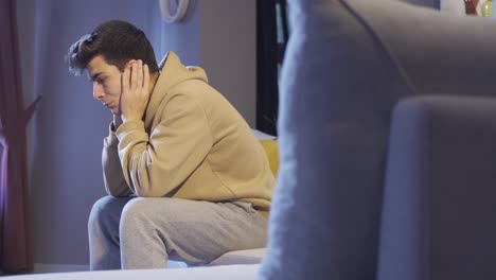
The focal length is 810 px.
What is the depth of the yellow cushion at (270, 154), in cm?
294.7
